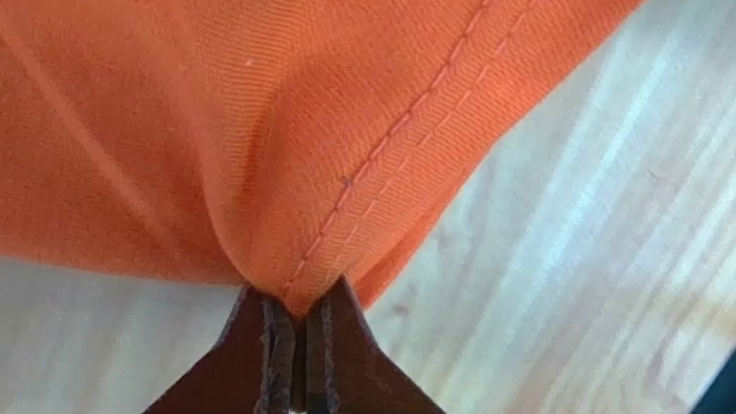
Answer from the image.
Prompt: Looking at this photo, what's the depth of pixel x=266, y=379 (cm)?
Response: About 9.8 cm.

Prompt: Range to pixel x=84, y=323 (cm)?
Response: Close to 14.6 cm.

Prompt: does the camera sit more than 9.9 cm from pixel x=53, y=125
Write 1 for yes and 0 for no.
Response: 1

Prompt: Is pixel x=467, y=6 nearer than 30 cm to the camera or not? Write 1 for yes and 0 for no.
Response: 1

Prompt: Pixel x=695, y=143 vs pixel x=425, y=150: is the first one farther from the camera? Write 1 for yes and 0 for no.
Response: 1

